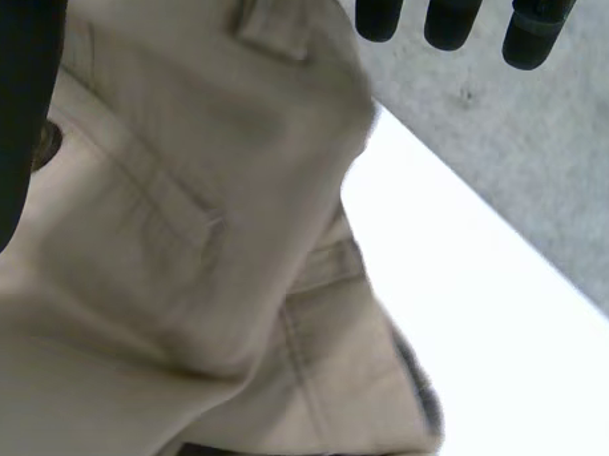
Point (x=595, y=200) is how far from the camera?
586mm from the camera.
Of point (x=456, y=164) and point (x=605, y=93), which has the smaller depth?
Point (x=605, y=93) is nearer the lens.
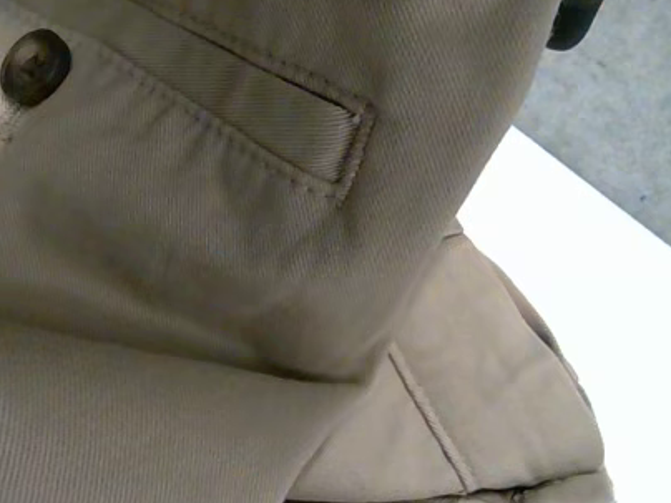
Point (x=560, y=110) is how far from the camera?
619mm from the camera.
